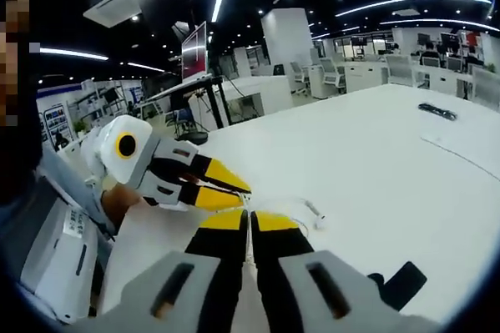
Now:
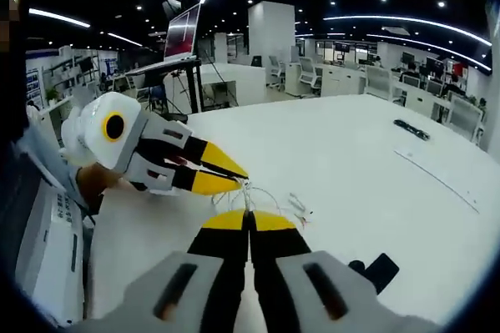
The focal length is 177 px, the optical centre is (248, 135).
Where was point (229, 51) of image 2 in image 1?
[251, 64]
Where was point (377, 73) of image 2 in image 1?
[397, 60]
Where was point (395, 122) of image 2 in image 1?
[419, 106]
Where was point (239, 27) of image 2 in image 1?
[256, 39]
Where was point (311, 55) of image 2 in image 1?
[331, 55]
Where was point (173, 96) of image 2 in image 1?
[200, 116]
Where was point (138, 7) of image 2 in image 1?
[152, 35]
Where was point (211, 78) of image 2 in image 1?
[233, 94]
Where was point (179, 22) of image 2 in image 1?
[190, 43]
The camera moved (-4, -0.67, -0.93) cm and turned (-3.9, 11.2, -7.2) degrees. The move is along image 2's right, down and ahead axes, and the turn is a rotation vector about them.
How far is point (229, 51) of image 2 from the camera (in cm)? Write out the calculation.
In image 1: (251, 64)
Lens distortion: too large to triangulate
Depth ~ 517.9 cm
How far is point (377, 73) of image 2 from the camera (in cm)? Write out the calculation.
In image 1: (397, 60)
Lens distortion: too large to triangulate
Depth ~ 170.5 cm
